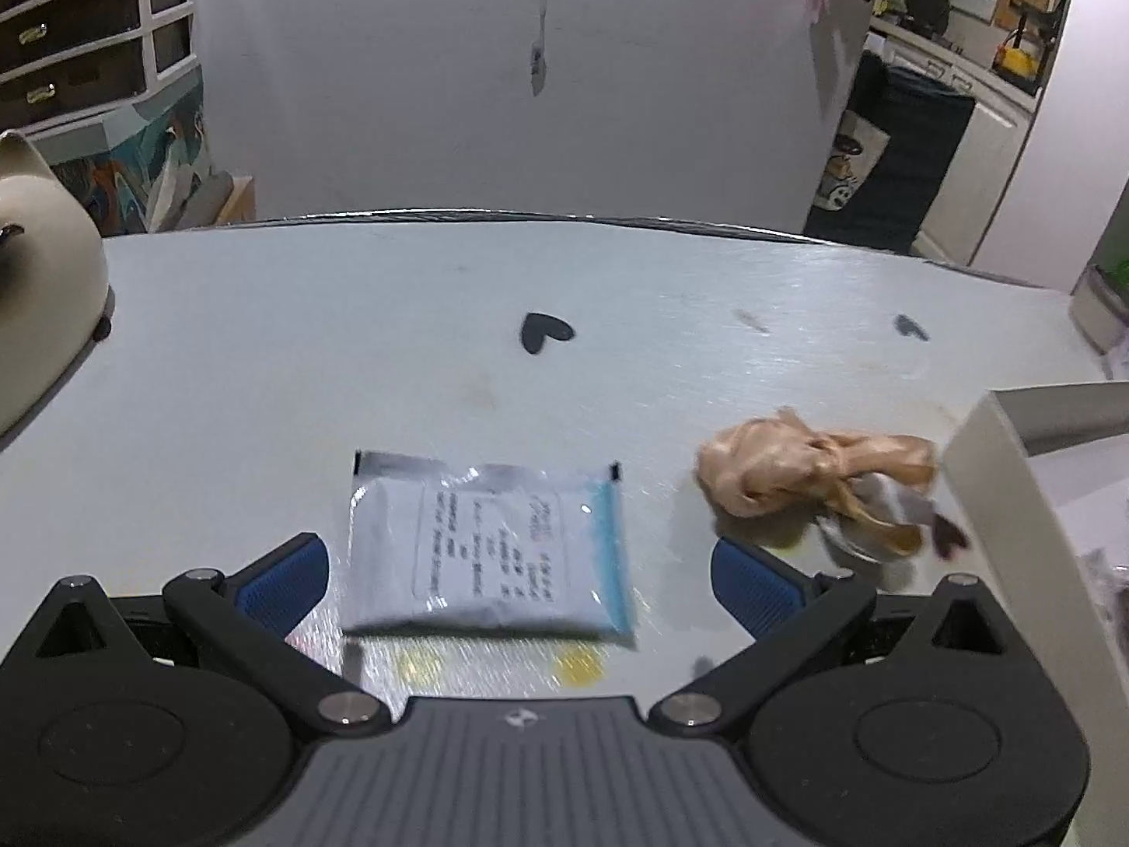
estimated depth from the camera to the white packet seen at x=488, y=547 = 196 millimeters
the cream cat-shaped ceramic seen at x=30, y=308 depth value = 203 millimeters
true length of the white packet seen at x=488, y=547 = 98 millimeters
